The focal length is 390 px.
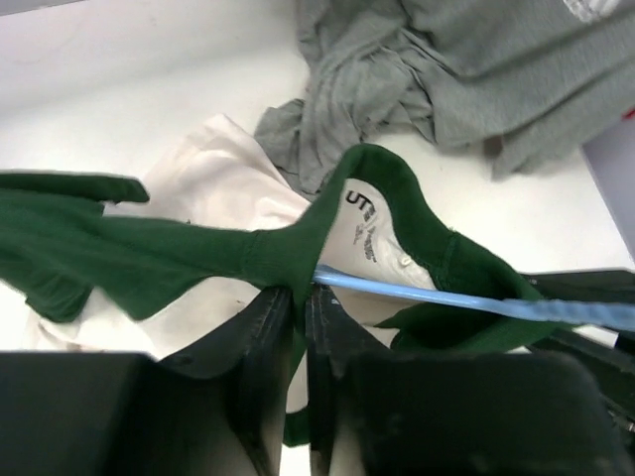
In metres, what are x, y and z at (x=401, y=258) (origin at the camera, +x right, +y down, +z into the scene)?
(0.039, 0.006, 0.172)

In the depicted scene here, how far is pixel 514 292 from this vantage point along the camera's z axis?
0.15 meters

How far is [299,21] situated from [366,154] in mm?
411

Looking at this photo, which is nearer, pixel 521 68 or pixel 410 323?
pixel 410 323

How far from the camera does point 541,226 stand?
56.3cm

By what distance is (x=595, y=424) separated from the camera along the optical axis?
0.100 feet

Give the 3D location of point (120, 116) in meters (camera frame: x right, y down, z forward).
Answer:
(-0.223, -0.148, 0.444)

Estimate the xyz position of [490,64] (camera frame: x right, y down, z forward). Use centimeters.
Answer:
(20.9, -21.2, 45.3)

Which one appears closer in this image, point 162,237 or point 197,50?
point 162,237

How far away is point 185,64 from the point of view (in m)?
0.47

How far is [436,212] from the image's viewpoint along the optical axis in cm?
52.4

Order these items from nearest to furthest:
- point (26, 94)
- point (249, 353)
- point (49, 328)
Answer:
point (249, 353) < point (49, 328) < point (26, 94)

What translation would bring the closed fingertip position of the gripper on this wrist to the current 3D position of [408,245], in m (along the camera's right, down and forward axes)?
(0.048, -0.016, 0.024)

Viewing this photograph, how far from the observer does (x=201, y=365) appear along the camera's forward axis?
0.225 feet

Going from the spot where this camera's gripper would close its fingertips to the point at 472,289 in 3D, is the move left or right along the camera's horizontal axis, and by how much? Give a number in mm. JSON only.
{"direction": "right", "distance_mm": 71}

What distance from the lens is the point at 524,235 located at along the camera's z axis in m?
0.55

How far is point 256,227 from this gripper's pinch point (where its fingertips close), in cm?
32.0

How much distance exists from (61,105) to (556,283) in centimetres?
50.1

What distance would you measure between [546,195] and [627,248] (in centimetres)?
16.7

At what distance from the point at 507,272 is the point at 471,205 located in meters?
0.42

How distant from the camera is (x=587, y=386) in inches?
1.30

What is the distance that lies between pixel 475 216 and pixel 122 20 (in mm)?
518

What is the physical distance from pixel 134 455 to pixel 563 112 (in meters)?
0.53

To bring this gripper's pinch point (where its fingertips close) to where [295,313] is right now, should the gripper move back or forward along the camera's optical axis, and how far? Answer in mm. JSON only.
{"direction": "back", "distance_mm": 20}

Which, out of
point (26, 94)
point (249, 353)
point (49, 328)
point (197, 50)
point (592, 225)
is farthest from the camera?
point (592, 225)

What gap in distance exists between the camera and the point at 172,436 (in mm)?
39

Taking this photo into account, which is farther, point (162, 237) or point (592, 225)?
point (592, 225)
